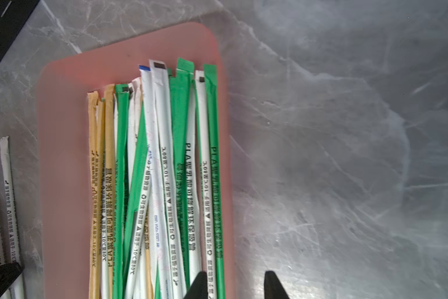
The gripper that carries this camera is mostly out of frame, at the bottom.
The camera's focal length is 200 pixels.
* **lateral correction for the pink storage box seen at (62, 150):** Left.
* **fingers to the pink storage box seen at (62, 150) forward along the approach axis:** 12.7 centimetres.
